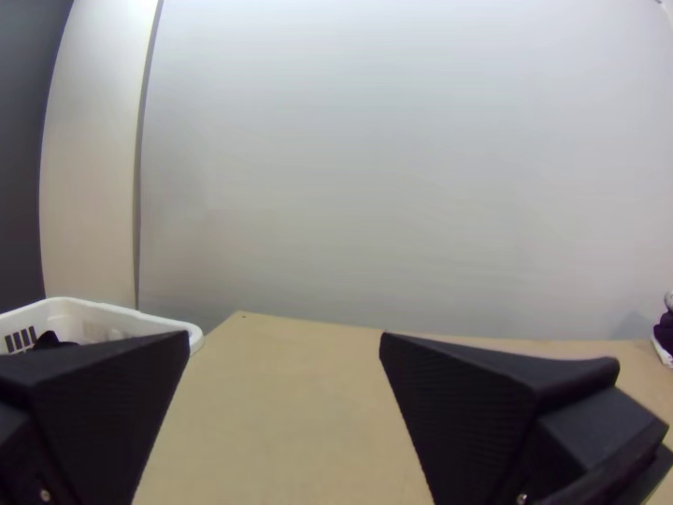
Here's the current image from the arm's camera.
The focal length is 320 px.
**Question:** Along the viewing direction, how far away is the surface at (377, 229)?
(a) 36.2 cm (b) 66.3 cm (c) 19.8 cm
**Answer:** b

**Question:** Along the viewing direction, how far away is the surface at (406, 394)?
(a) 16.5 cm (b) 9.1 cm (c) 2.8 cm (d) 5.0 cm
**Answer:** b

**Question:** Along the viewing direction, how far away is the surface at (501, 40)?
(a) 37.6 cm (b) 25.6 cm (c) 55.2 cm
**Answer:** c

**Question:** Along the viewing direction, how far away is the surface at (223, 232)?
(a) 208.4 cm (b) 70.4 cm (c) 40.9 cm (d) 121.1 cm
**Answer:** b

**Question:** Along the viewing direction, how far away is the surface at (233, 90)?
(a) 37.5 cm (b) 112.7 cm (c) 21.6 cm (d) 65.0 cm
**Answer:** d

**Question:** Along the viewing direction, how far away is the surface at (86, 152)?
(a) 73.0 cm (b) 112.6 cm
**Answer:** a

